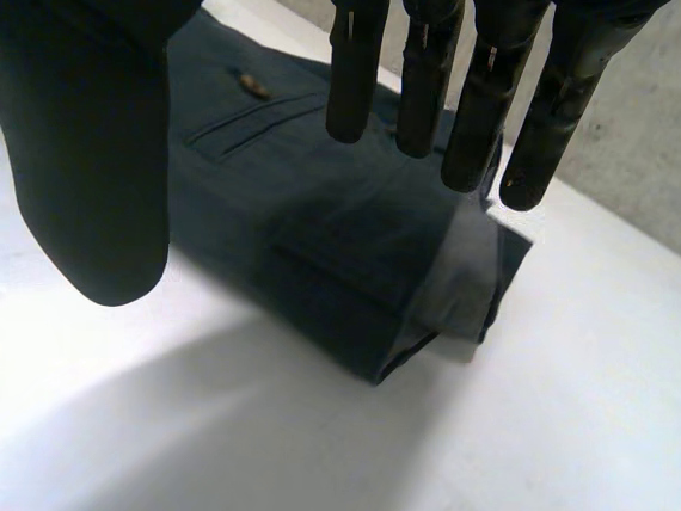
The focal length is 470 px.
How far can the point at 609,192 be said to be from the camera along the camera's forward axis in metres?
0.586

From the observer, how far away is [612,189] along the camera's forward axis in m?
0.584

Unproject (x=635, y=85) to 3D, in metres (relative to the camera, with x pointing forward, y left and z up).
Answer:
(0.543, -0.346, 0.200)

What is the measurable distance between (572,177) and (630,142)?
0.075 m

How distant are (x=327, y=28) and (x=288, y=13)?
0.235 ft

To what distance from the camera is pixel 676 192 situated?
1.788 ft

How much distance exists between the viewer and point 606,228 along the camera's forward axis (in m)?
0.534

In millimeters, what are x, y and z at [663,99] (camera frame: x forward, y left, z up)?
(531, -372, 180)

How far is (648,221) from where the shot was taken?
0.568 m

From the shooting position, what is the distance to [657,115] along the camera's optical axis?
21.16 inches

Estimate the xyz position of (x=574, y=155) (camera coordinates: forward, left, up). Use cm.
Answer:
(59.9, -30.1, 12.9)

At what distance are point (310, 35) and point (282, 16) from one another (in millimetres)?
68

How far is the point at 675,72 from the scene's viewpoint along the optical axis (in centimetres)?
51.8

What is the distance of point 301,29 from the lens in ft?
2.378

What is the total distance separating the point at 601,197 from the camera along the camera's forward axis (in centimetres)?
59.2
